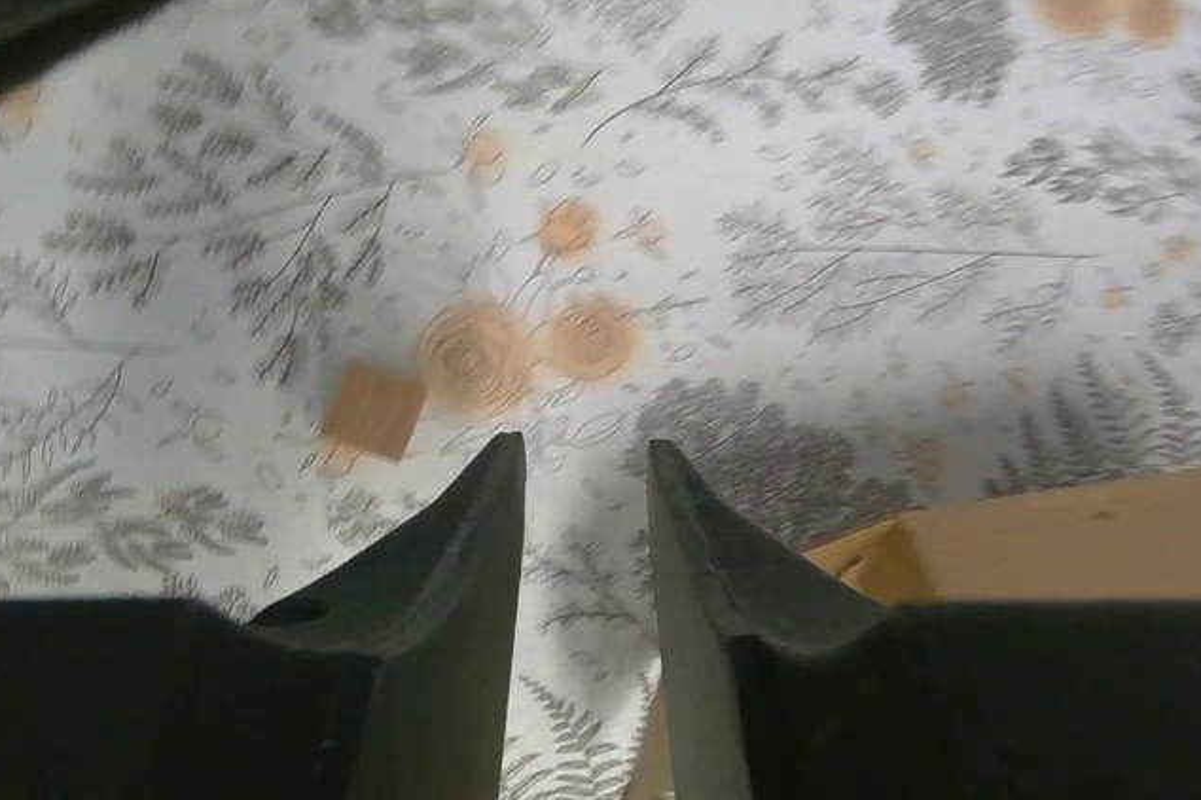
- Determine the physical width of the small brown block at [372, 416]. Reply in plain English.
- The breadth of the small brown block at [372, 416] is about 2.5 cm.
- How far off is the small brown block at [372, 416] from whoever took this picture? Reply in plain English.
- The small brown block at [372, 416] has a depth from the camera of 24.0 cm.
